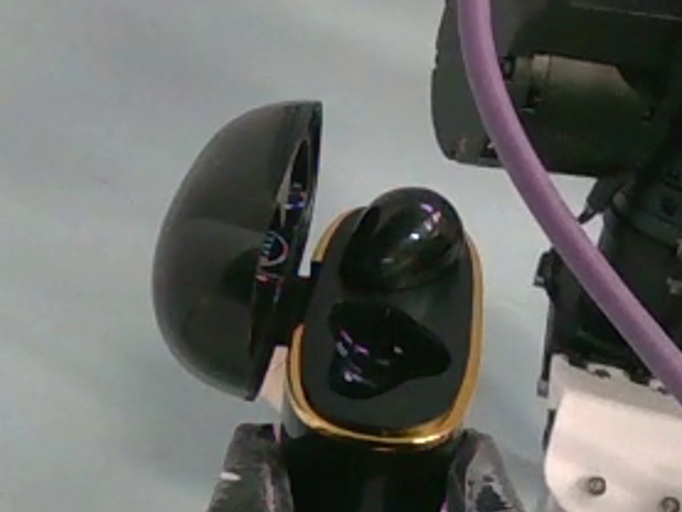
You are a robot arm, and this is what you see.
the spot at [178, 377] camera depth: 18.7 in.
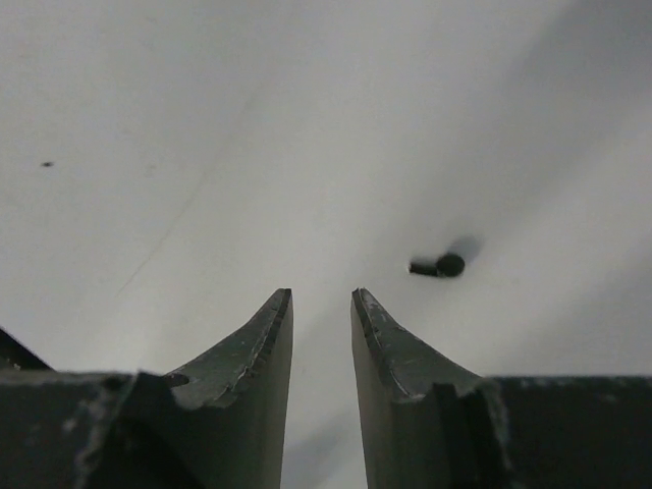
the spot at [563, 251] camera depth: 9.2 in.
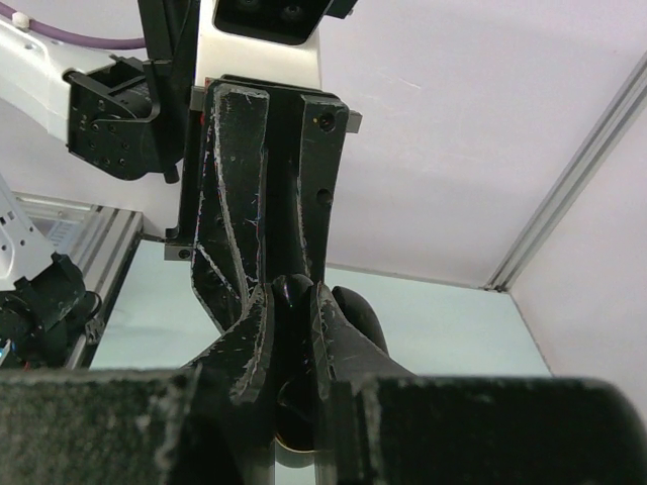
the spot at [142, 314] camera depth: 24.4 in.
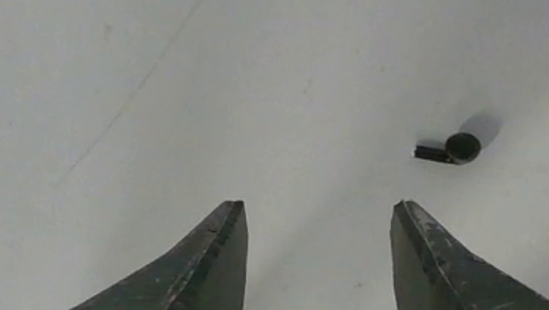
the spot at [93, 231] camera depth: 14.3 in.
